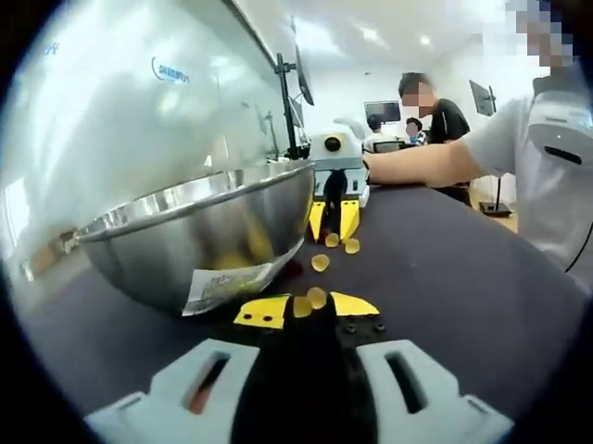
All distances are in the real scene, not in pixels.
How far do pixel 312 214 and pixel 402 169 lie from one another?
24.4 cm

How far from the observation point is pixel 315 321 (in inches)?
4.66

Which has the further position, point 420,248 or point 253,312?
point 420,248

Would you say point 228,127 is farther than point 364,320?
Yes

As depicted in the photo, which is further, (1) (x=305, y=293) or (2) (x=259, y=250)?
(1) (x=305, y=293)

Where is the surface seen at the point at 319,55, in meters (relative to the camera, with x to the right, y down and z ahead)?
(0.330, -3.115, 2.798)

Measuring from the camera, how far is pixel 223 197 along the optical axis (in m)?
0.067

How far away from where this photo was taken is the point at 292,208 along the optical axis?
0.095 metres

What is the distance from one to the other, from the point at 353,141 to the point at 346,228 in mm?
130

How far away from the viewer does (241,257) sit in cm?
7.9

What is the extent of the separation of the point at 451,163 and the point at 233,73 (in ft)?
4.794

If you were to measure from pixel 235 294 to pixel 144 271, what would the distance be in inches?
1.87

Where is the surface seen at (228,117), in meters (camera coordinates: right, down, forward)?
(-0.470, -0.634, 1.075)

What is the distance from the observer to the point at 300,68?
0.691 meters

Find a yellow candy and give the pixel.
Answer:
(317, 297)

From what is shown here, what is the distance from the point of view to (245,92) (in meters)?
1.320

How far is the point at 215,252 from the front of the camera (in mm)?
71

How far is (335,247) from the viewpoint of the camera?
8.07 inches
